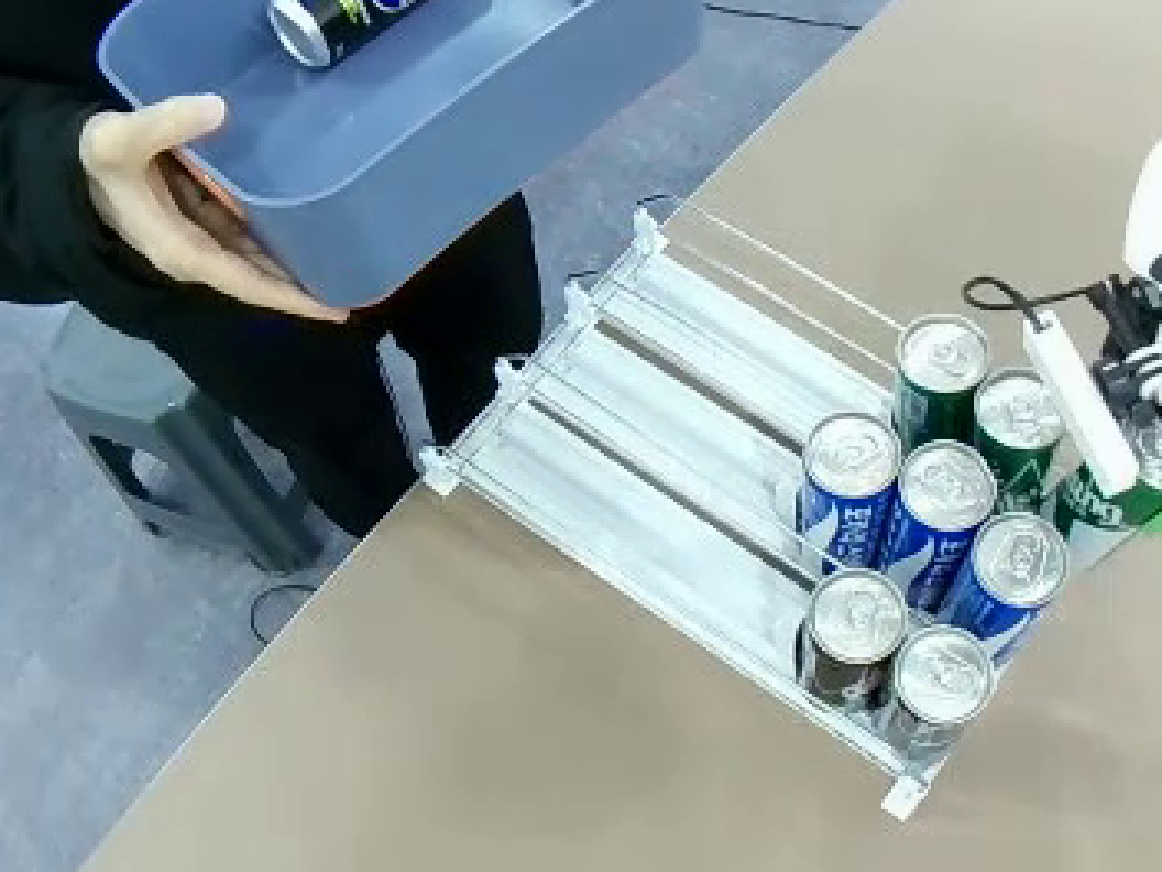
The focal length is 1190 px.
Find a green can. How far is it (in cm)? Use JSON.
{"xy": [945, 355], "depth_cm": 63.1}
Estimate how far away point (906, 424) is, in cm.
66.5
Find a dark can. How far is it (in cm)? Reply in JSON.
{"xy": [850, 635], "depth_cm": 60.1}
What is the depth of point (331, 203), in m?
0.47
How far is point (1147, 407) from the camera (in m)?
0.45
